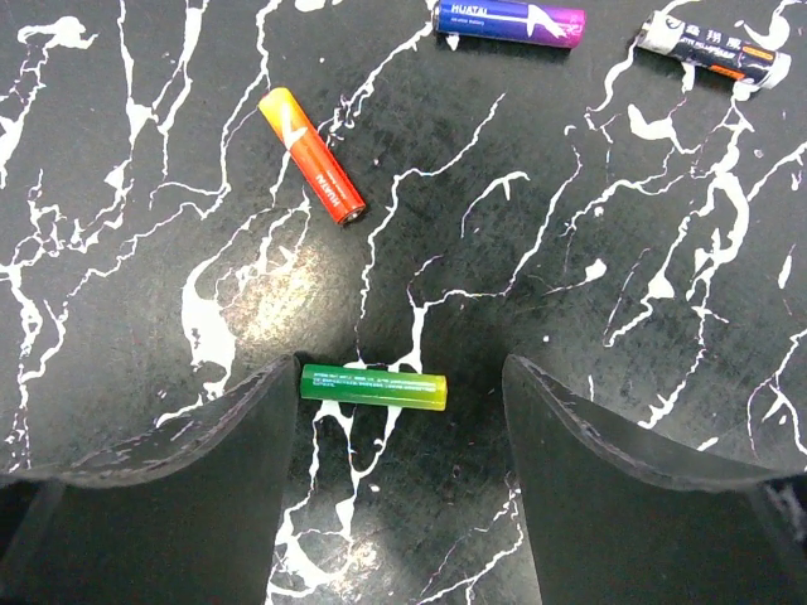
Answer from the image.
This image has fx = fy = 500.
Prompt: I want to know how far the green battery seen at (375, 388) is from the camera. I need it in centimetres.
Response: Somewhere near 14cm.

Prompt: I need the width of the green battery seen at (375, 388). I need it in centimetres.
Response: I'd estimate 1cm.

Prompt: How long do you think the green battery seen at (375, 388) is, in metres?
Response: 0.04m or so.

